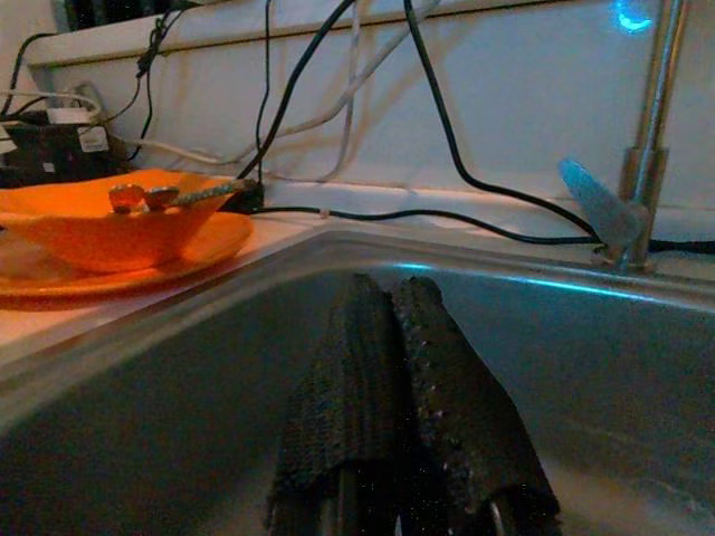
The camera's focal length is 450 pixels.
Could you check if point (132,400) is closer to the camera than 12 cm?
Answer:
no
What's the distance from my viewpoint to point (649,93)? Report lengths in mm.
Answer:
292
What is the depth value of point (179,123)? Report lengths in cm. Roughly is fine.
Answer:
60
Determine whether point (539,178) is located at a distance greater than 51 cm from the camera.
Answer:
no
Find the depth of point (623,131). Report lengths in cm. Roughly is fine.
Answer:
34
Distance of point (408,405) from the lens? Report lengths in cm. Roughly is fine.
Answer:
7
